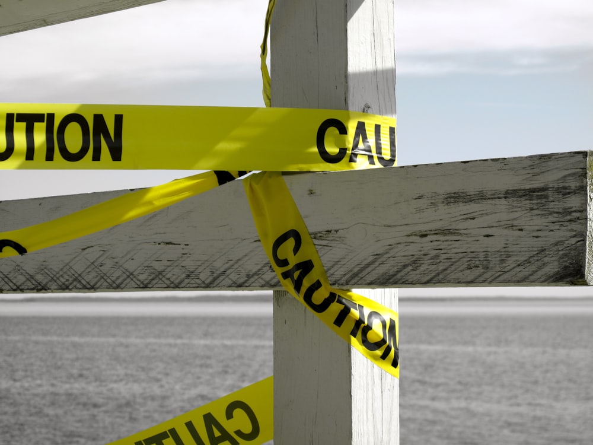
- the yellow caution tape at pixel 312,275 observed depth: 114.5 cm
